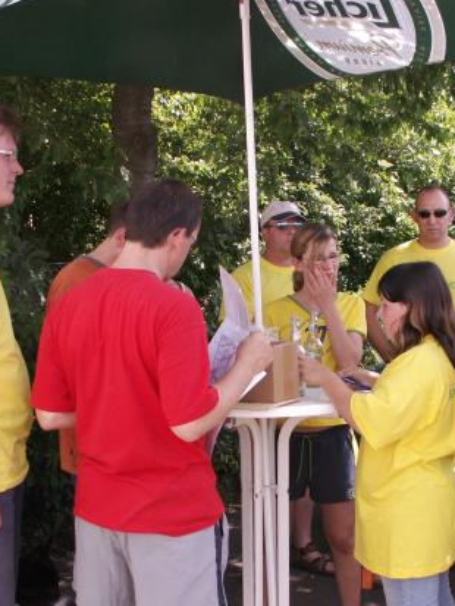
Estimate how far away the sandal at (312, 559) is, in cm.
473.4
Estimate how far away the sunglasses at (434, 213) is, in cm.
415.0
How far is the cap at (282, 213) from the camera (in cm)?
405.0
